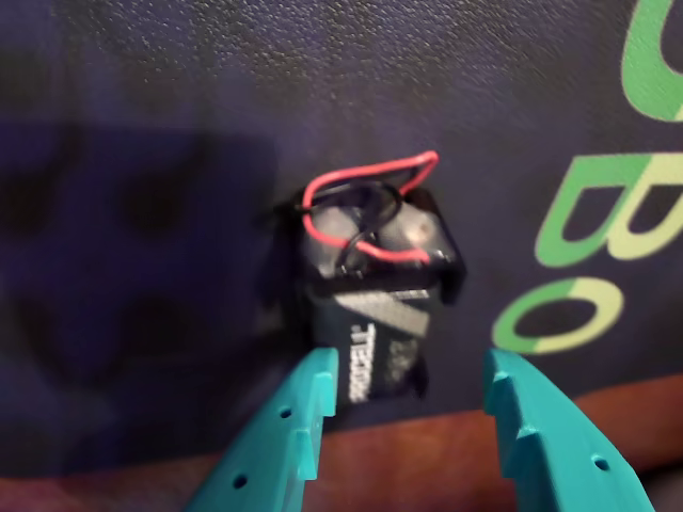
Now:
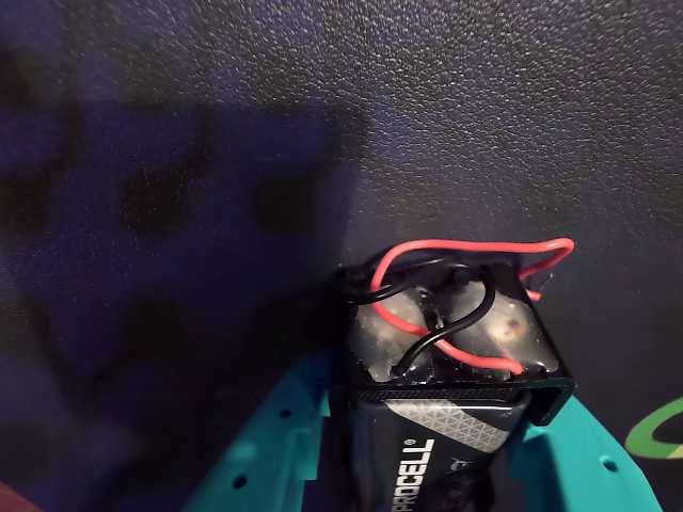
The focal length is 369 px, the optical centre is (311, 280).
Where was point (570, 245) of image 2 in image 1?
moved
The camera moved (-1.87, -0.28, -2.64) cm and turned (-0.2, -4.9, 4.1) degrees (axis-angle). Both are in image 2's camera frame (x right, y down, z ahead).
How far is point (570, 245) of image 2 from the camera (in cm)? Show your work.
In image 1: it moved, so can't triangulate
Estimated depth ≈ 9.1 cm
